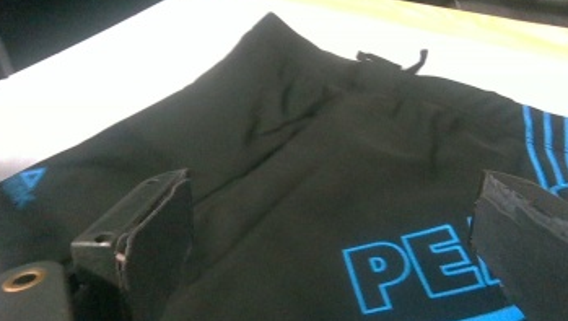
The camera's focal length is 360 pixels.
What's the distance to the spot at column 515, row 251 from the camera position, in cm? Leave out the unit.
7.5
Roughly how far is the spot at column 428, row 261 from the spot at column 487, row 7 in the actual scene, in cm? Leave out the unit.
178.3
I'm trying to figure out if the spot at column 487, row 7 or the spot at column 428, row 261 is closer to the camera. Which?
spot at column 428, row 261
